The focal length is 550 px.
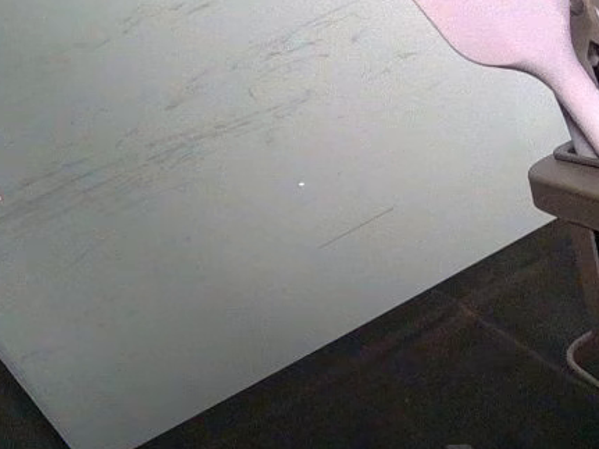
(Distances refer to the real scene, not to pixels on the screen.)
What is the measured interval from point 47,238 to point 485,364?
1.660ft

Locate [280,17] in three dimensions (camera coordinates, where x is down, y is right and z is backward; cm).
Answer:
(-24.0, -2.2, -64.9)

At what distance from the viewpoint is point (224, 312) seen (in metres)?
0.721

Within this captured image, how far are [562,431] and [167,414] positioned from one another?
0.570 m

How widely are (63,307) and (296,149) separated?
342mm

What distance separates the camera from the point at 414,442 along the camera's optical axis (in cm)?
31.4

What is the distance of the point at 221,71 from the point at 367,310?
381mm

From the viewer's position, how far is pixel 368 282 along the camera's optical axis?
2.539ft

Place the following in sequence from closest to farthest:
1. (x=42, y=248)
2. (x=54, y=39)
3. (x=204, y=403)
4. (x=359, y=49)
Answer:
(x=54, y=39)
(x=42, y=248)
(x=359, y=49)
(x=204, y=403)

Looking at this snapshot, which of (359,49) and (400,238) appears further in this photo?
(400,238)

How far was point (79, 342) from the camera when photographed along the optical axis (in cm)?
67.5

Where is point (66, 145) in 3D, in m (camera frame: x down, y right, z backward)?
(-0.087, -0.257, -0.616)

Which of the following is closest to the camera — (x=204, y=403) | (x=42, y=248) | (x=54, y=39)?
(x=54, y=39)

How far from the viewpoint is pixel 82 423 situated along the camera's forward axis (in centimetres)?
70.3

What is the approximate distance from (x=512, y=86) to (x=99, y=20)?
0.536m

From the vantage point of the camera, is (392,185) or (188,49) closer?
(188,49)

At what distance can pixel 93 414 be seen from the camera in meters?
0.705

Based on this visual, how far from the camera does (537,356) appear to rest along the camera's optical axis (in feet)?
1.101

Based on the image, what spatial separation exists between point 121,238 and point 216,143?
0.522ft

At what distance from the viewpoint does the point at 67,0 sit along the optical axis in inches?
22.96

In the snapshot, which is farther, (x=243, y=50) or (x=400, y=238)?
(x=400, y=238)

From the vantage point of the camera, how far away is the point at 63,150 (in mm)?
617

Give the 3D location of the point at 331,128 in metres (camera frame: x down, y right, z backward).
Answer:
(-0.121, 0.041, -0.700)
